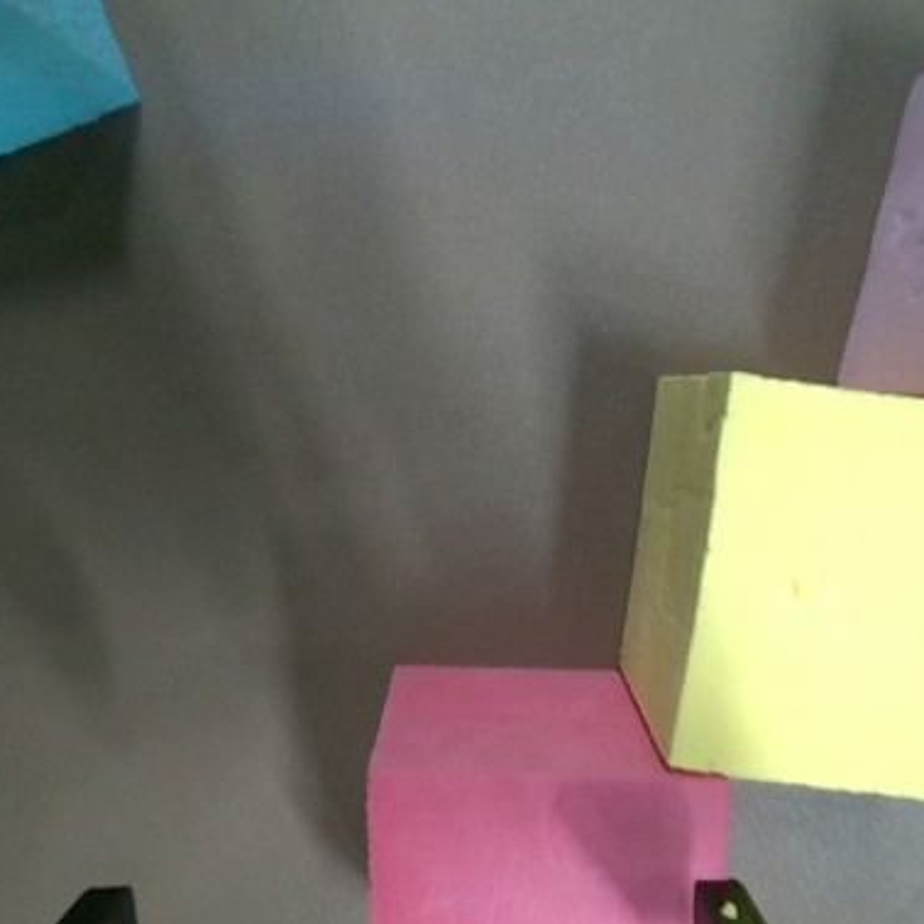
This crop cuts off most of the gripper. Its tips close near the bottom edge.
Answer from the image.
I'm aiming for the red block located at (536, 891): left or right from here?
right

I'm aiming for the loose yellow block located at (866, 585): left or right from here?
right

